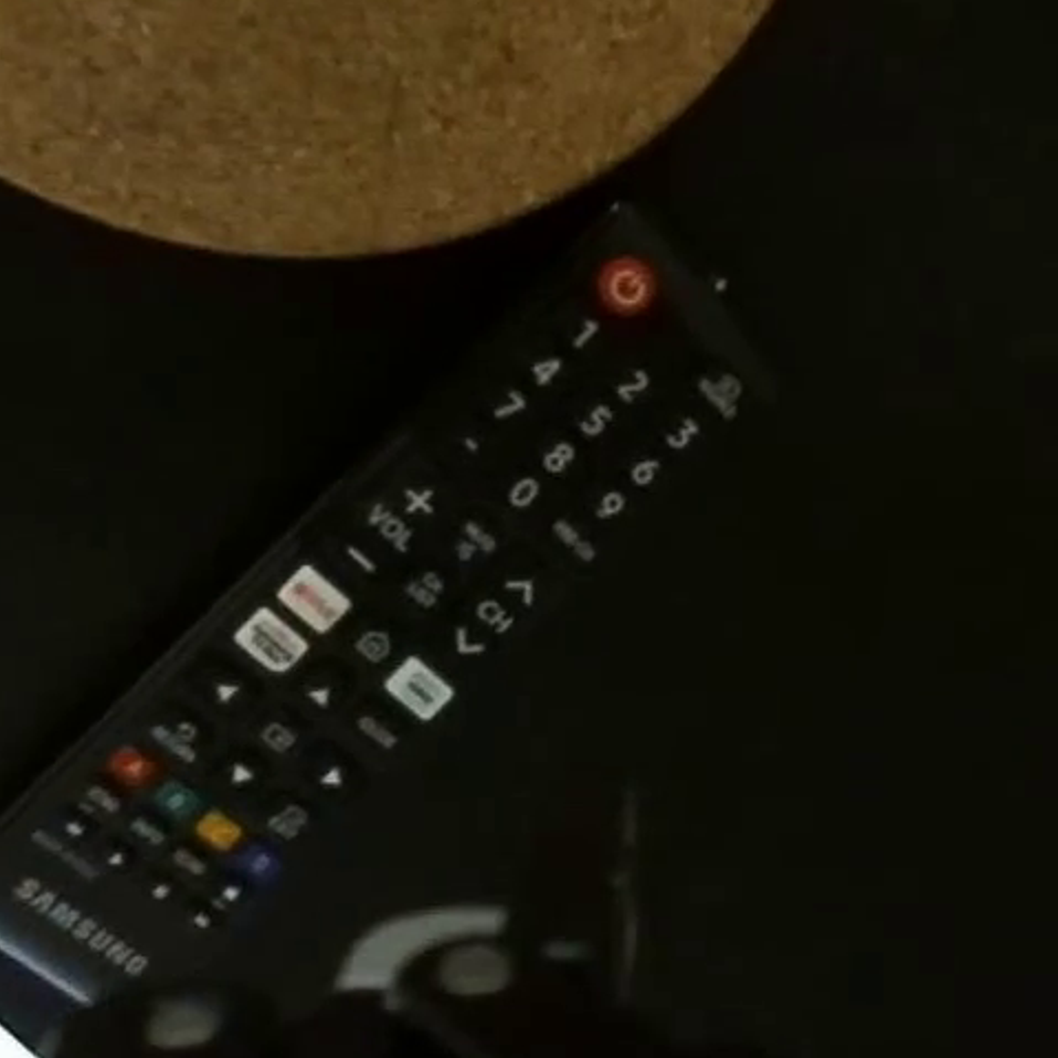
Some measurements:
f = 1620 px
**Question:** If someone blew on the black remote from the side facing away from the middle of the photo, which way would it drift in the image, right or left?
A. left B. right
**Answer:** B. right

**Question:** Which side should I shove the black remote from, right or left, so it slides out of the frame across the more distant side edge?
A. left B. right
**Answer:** A. left

